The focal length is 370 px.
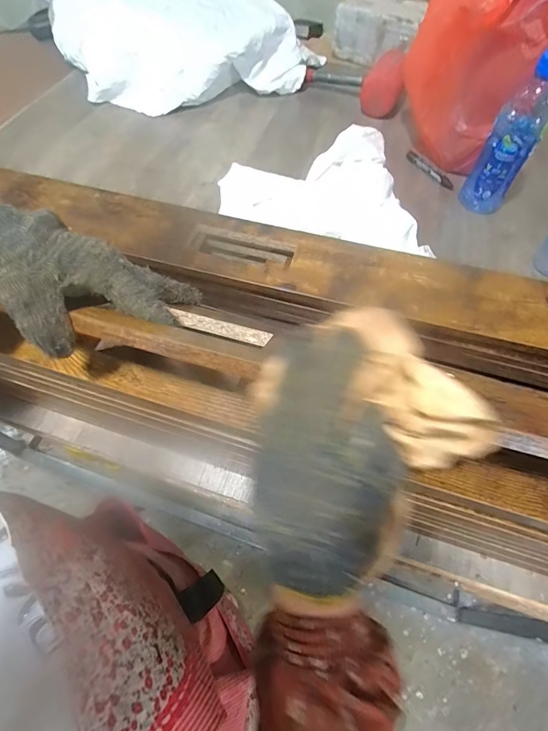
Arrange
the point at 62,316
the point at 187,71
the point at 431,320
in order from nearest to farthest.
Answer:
the point at 62,316 → the point at 431,320 → the point at 187,71

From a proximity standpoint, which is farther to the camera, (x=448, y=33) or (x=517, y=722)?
(x=517, y=722)

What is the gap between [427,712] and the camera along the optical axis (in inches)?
38.30

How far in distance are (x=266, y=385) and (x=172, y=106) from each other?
0.786 meters

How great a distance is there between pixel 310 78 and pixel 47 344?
874 mm

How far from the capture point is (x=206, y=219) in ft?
1.512

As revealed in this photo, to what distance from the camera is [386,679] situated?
8.35 inches

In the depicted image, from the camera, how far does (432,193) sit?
2.155 ft

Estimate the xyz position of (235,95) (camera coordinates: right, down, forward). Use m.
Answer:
(-0.083, -0.587, 0.802)

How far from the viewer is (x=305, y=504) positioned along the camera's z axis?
19.9cm

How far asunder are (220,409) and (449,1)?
2.265 ft

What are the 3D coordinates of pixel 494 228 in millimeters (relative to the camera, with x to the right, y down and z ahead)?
(368, -227, 612)

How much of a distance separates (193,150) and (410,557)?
2.454 ft

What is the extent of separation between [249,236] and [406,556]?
1.290ft

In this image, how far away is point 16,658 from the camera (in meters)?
0.169

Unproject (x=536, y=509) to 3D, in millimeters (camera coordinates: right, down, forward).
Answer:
(187, 103, 261)

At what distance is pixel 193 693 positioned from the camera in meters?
0.209

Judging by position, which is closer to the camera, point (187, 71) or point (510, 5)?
point (510, 5)

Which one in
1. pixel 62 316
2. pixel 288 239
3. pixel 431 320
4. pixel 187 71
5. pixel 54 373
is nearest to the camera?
pixel 62 316

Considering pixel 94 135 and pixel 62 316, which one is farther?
pixel 94 135

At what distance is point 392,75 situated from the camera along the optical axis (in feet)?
2.411

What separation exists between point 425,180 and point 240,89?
0.471 metres

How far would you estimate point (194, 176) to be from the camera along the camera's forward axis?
2.180 feet
